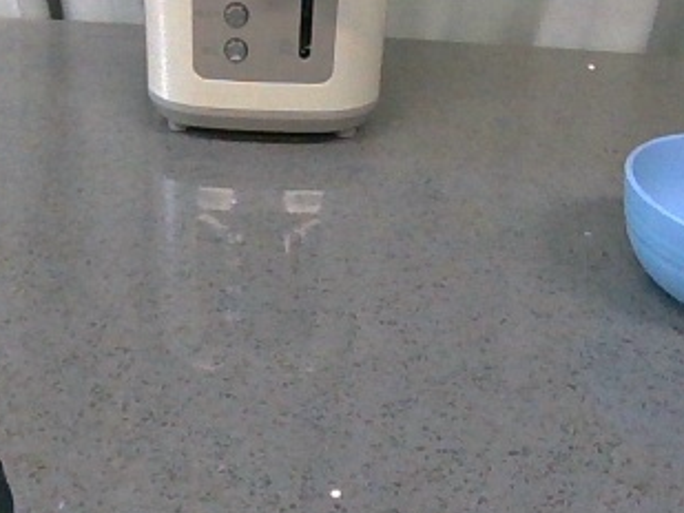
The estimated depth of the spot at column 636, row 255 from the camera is 43 centimetres.
